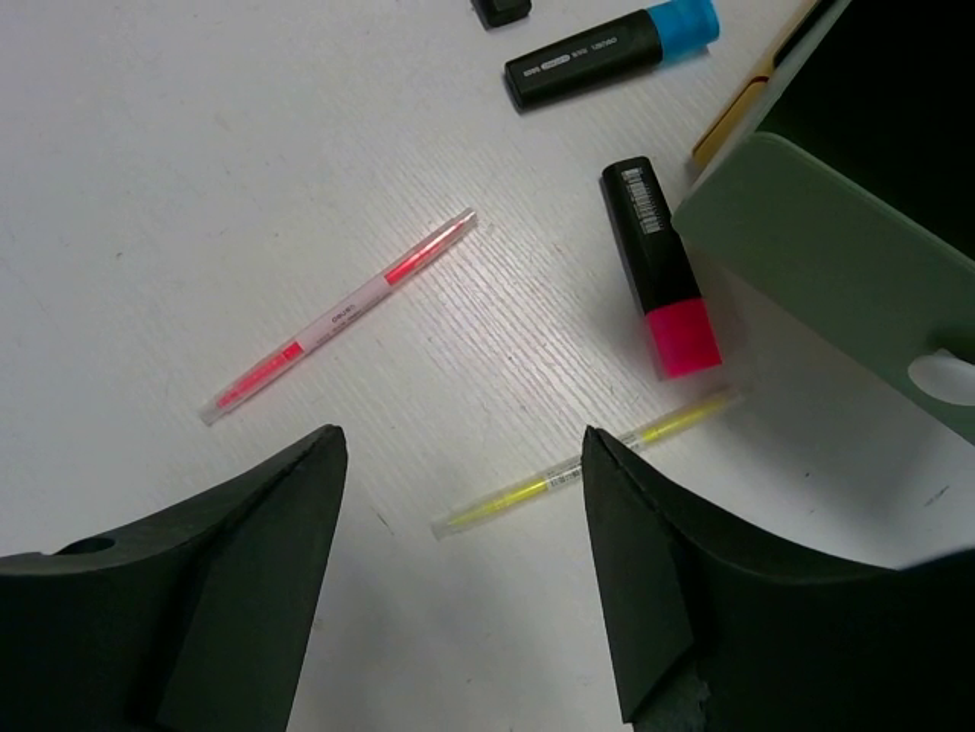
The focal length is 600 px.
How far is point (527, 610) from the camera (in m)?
0.27
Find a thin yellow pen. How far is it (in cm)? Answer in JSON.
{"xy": [495, 504], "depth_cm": 26.7}
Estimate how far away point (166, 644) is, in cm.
6.9
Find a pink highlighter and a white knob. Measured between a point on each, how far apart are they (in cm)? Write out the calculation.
Pink highlighter: at (651, 247), depth ~ 27.3 cm
White knob: at (946, 377), depth ~ 16.8 cm
Offset in the image plane ~ 8.1 cm
Depth offset = 27.3 - 16.8 = 10.5 cm
Straight-line distance = sqrt(offset in the image plane**2 + depth offset**2) = sqrt(8.1**2 + 10.5**2) = 13.3 cm
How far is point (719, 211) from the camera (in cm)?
17.9
